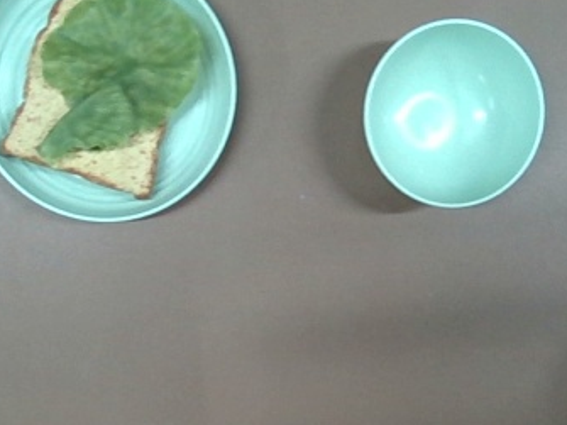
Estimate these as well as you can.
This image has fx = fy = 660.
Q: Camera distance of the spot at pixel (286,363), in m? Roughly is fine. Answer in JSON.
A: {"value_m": 0.54}
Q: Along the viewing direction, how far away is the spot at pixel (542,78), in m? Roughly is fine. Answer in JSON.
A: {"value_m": 0.56}
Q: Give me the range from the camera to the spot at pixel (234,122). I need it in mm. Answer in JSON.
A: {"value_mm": 533}
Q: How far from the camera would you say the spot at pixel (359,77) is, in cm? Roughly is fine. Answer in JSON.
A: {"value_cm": 54}
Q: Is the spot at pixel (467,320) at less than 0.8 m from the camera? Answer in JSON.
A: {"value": true}
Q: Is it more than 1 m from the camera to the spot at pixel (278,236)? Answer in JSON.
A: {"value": false}
